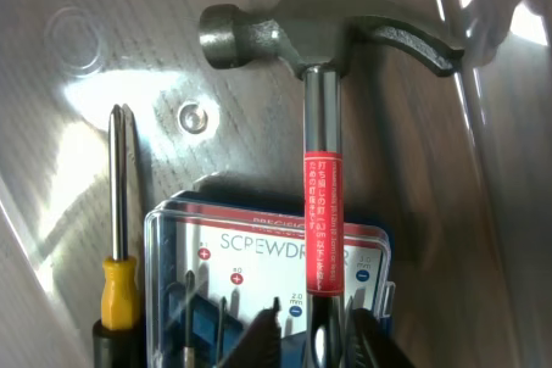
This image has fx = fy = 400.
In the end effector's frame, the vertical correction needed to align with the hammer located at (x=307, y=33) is 2.6 in up.
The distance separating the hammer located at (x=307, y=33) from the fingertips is 2.9 in.
